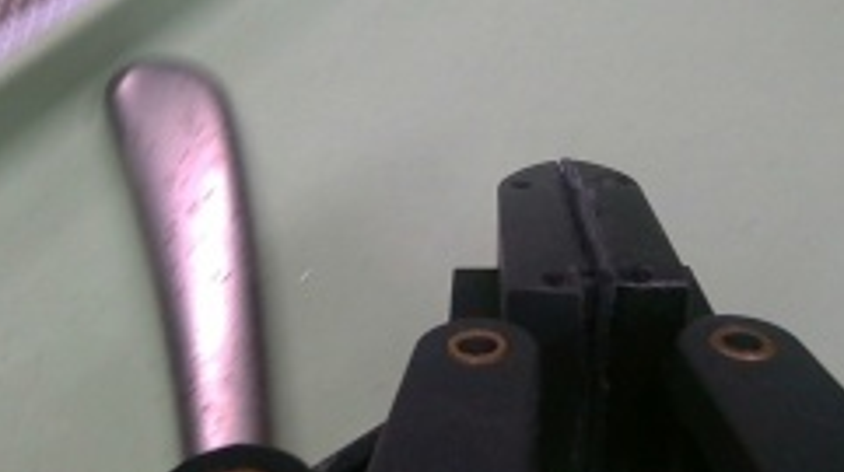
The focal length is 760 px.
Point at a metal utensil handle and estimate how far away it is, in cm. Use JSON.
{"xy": [201, 253], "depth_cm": 11.3}
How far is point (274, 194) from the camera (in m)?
0.12
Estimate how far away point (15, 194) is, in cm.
10.9
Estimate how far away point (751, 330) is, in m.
0.07
